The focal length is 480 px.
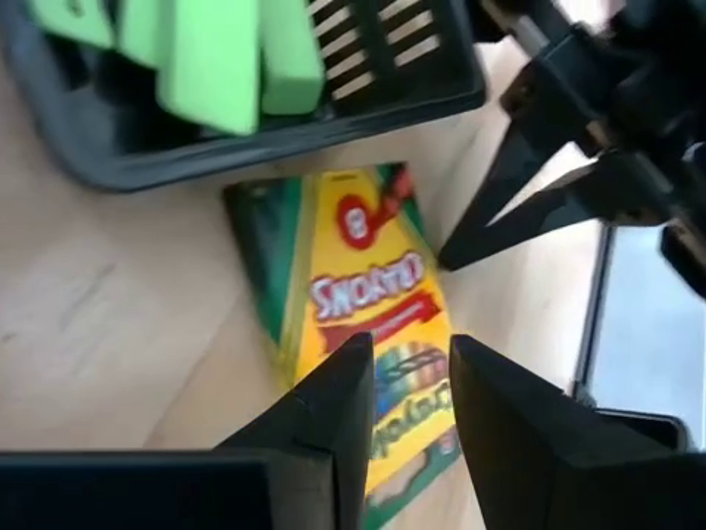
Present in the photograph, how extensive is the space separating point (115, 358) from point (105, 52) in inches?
2.85

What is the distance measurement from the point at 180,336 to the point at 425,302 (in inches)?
3.33

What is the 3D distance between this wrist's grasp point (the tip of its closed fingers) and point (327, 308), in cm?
3.8

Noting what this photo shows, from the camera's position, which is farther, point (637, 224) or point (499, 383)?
point (637, 224)

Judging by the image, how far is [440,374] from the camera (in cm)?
16.8

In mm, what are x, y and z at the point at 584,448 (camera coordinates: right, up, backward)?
(28, -22, -57)

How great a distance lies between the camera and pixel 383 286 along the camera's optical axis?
6.15 inches

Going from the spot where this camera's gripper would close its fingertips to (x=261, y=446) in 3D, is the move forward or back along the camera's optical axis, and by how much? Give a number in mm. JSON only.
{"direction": "back", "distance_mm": 50}

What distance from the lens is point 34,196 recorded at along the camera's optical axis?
105 millimetres

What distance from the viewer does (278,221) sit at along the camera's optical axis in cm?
13.5

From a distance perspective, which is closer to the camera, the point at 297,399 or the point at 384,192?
the point at 297,399

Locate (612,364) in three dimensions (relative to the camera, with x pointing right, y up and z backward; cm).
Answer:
(16.4, -6.3, -29.4)

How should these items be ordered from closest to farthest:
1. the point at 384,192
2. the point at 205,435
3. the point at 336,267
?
1. the point at 205,435
2. the point at 336,267
3. the point at 384,192

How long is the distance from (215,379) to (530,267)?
0.177 m

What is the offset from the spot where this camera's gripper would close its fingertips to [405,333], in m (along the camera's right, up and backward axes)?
(0.004, -0.003, -0.051)

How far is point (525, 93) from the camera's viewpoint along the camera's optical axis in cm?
17.2

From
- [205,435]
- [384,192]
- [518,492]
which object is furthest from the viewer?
[384,192]

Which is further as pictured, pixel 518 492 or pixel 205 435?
pixel 205 435

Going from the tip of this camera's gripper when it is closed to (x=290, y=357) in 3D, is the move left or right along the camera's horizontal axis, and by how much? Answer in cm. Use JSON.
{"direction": "left", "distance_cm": 3.1}

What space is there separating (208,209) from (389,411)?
0.268 ft

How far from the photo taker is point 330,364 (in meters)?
0.087

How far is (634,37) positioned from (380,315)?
0.409 feet

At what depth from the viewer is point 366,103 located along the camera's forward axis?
5.90 inches

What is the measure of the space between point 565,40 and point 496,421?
14.3 cm

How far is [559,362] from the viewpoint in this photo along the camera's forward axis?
0.250m

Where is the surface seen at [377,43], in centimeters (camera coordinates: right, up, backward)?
(0.7, 6.6, -14.1)

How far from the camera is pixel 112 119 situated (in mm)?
116
